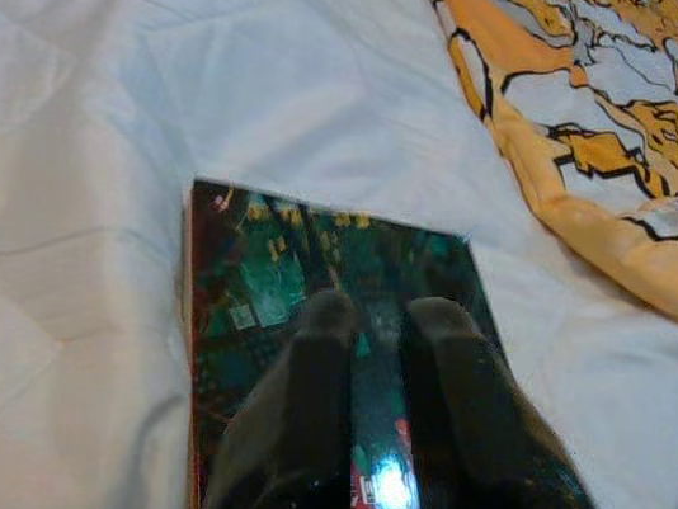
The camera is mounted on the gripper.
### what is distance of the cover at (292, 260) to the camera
20.8 centimeters, roughly.

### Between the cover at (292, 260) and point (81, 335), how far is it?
They're about 8.2 centimeters apart.

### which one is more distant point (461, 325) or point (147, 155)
It would be point (147, 155).

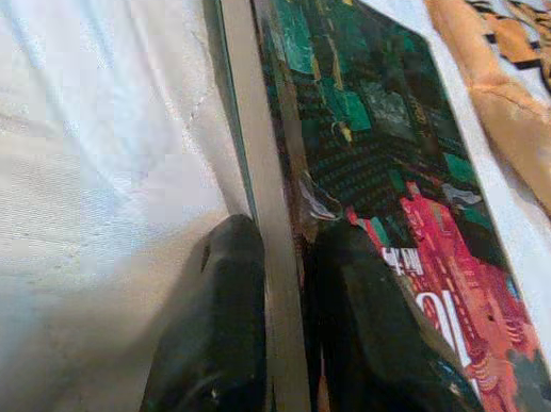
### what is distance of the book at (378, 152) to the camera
14.5 centimeters, roughly.

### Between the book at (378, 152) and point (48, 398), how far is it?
They're about 11.5 centimeters apart.

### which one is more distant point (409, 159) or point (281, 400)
It would be point (409, 159).

